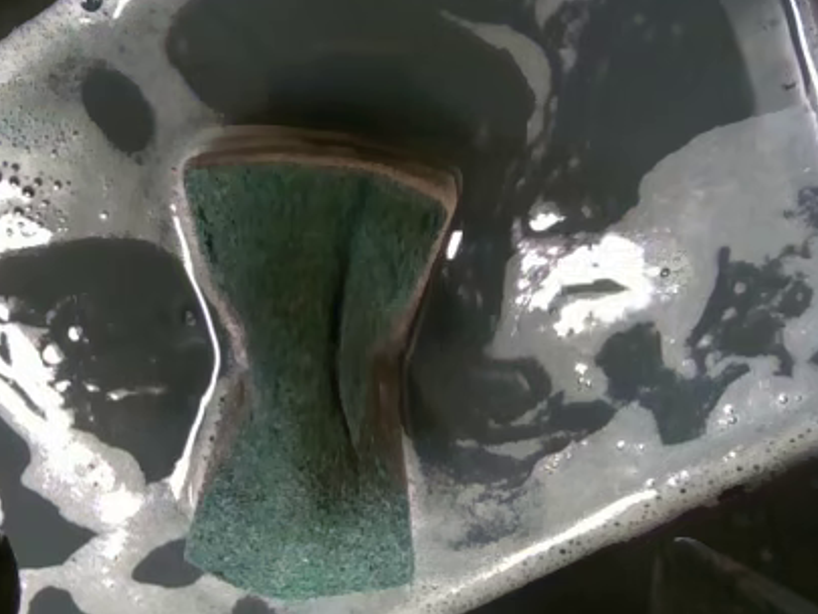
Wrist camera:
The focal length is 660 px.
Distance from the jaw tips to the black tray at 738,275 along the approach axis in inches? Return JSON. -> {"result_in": 3}
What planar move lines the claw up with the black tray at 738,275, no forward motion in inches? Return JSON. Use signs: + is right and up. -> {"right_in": 4, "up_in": 1}
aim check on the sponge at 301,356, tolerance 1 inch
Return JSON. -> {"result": true}
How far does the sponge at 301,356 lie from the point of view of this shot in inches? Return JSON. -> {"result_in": 5}
